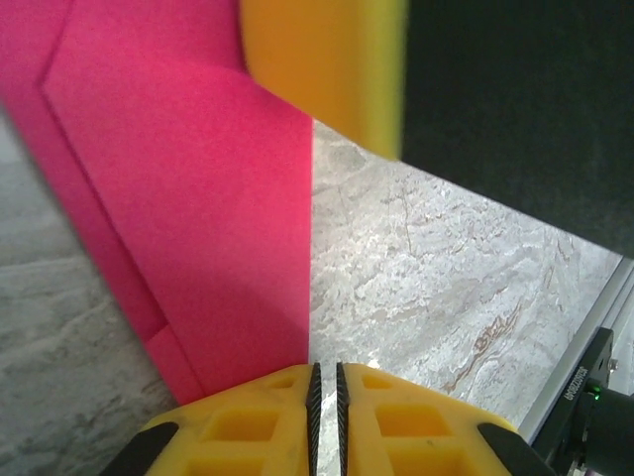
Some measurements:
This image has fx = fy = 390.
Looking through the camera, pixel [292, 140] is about 83 mm away.
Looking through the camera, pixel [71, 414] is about 62 mm away.
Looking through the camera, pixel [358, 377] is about 80 mm away.
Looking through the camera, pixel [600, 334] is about 354 mm away.
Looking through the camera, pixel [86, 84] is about 56 mm away.
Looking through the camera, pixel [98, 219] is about 60 mm away.
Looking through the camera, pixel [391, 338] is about 122 mm away.
